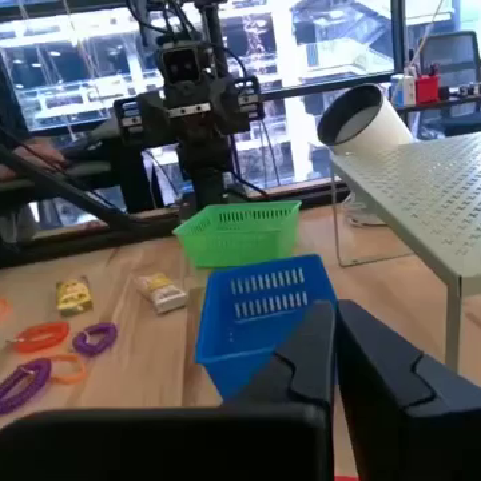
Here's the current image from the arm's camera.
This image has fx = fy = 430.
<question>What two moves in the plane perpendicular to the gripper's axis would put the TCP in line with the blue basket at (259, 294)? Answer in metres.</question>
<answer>The gripper should go 0.053 metres to the left and 0.154 metres down.</answer>
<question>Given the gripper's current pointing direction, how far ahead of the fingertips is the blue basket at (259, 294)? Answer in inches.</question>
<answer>11.9 inches in the pointing direction.</answer>
